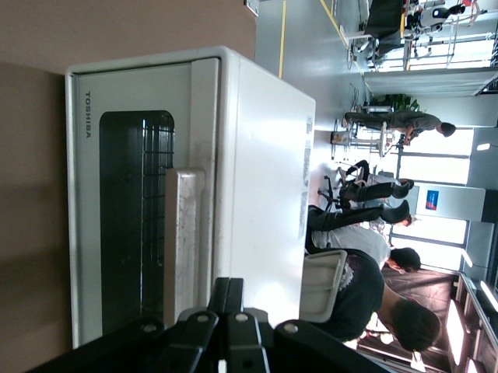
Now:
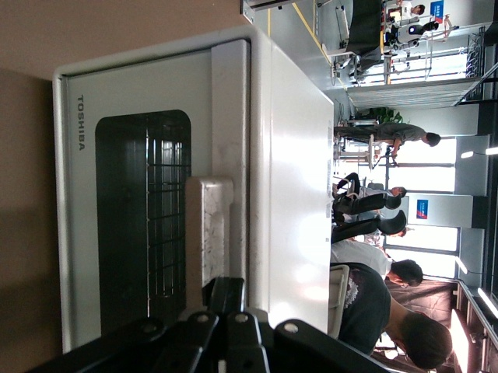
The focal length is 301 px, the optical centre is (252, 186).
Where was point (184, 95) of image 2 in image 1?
[169, 99]
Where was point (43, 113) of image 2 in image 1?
[57, 103]
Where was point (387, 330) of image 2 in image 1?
[379, 315]
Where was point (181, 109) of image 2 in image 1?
[167, 110]
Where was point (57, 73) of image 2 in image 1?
[69, 71]
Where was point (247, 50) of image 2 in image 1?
[218, 66]
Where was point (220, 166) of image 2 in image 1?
[195, 160]
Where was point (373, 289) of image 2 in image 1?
[368, 275]
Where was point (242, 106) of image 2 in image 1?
[213, 112]
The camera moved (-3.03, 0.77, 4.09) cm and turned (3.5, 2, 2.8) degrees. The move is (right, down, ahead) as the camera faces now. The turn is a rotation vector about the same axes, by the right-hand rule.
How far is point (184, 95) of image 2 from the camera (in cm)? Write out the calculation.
Same point in image 1: (169, 99)
Lens distortion: small
With the camera's turn undone = (169, 99) rotated by (-3.5, -2, -2.8) degrees = (155, 122)
Disparity in x = 155 - 184 = -29 px
Pixels from centre = 155 - 252 = -97 px
Depth = (focal length * move right - pixels from centre * move ahead) / disparity = (301 * (-3.03) - (-97) * 4.09) / (-29) = (-912.03 - (-396.73)) / (-29) = -515.3 / (-29) = 17.8 cm
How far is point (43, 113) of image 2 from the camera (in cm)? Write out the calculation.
Same point in image 1: (57, 103)
Lens distortion: small
With the camera's turn undone = (57, 103) rotated by (-3.5, -2, -2.8) degrees = (41, 131)
Disparity in y = 131 - 113 = 18 px
Pixels from centre = 131 - 186 = -55 px
Depth = (focal length * move down - pixels from centre * move ahead) / disparity = (301 * 0.77 - (-55) * 4.09) / 18 = (231.77 - (-224.95)) / 18 = 456.72 / 18 = 25.4 cm
